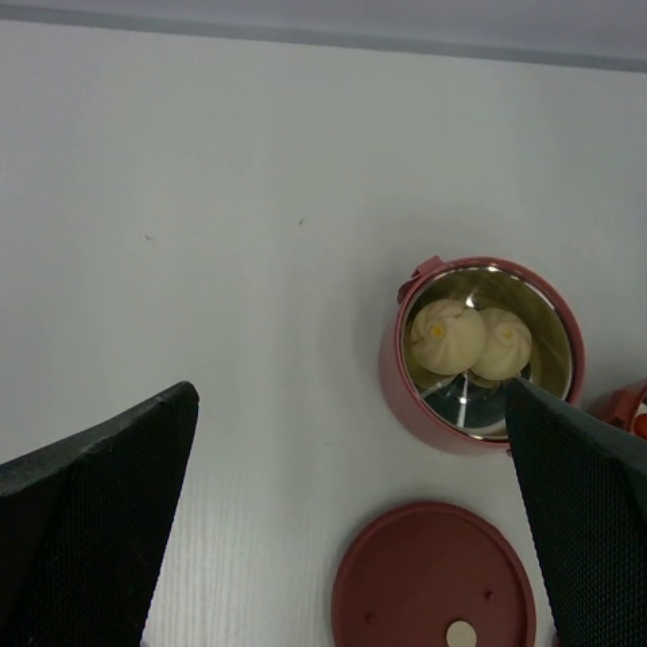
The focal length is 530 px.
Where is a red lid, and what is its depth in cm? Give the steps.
Pixel: (429, 566)
Opposite edges: (337, 574), (525, 574)
Span in pixels = 525 − 337 = 188 px
Physical span ≈ 13.8 cm
Distance = focal length × physical span / span in pixels = 530 × 13.8 / 188 = 38.9 cm
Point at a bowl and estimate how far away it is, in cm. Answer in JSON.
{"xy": [473, 405], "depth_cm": 42.6}
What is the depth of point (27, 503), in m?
0.073
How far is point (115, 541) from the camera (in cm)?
9.9
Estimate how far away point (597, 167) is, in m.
0.527
